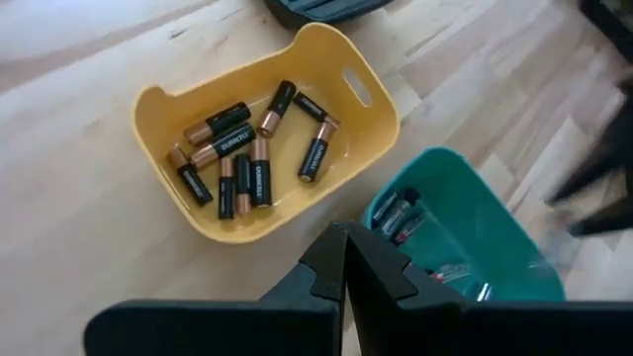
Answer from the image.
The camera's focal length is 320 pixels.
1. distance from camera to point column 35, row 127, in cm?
20 cm
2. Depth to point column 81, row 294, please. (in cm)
19 cm
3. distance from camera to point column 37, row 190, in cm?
19 cm
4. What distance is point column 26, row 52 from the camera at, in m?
0.21 m
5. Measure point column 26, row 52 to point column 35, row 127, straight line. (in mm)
54 mm
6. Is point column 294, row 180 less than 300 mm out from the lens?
yes
